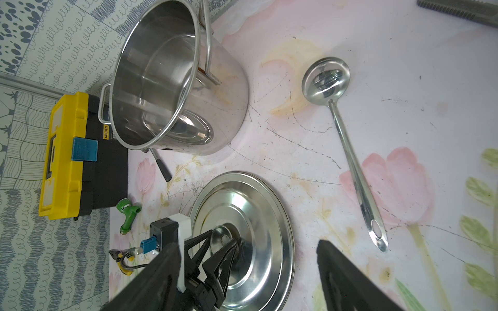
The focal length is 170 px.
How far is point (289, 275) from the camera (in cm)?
29.8
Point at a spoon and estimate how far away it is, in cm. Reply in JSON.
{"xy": [325, 80], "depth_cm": 27.8}
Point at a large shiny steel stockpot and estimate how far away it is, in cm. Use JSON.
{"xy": [177, 112], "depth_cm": 25.4}
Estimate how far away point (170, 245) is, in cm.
9.1
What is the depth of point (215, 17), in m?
0.509
